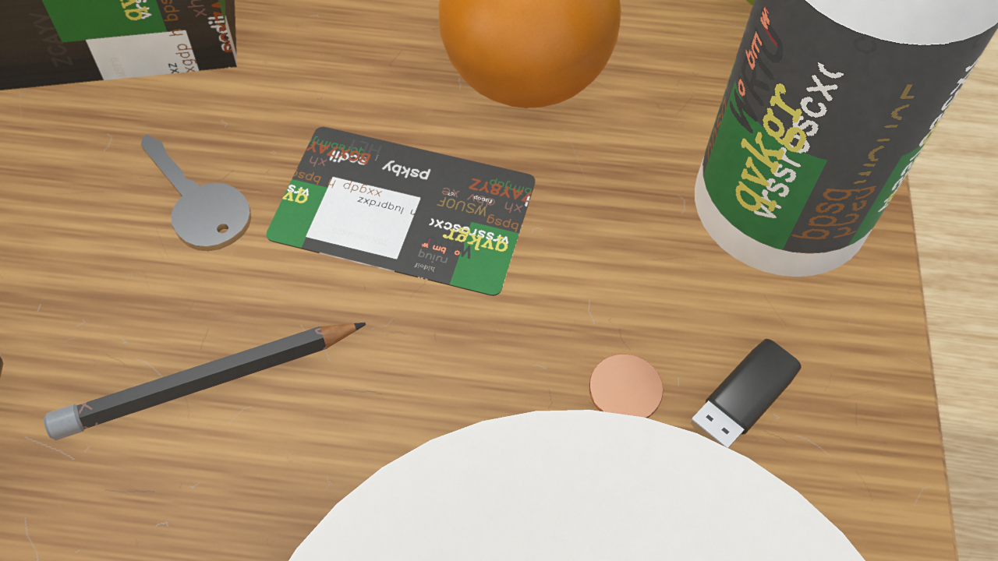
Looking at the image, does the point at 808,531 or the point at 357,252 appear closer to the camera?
the point at 808,531

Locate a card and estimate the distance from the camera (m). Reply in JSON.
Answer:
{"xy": [404, 210], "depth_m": 0.354}

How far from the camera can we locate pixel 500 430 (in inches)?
11.34

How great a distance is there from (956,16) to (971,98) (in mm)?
1387

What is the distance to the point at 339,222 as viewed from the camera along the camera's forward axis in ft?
1.150

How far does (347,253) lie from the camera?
1.127ft

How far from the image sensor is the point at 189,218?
347mm

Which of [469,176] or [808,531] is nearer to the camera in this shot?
[808,531]

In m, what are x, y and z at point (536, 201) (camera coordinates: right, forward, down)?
(0.014, 0.359, -0.029)

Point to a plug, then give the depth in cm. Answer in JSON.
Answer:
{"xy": [746, 393], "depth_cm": 31.1}

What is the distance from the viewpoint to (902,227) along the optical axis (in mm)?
357

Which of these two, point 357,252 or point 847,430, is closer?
point 847,430

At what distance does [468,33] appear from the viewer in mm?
339

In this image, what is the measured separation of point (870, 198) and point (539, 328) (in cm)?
11.3

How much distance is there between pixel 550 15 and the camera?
0.330 m

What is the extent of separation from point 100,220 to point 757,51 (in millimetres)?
230

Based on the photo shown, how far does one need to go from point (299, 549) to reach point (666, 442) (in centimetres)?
10.8

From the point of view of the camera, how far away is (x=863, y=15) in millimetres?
246

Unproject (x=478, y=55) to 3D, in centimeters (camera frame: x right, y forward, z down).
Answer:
(-0.7, 34.1, -7.8)
